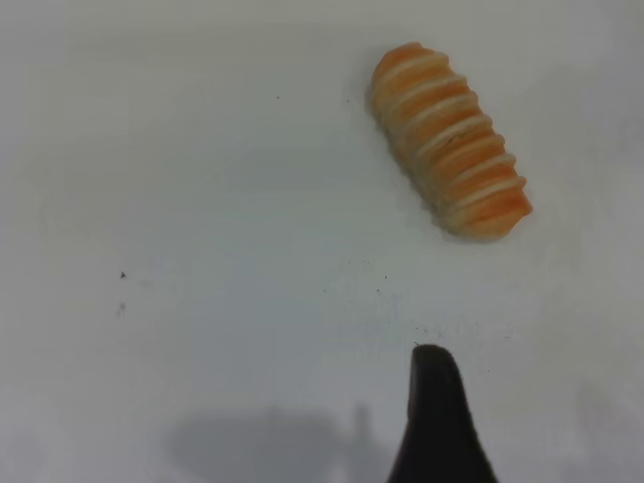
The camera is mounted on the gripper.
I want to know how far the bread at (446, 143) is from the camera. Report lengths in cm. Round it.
~40 centimeters
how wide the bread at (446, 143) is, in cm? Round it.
~6 centimeters
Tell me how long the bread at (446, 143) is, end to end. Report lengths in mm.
~146 millimeters
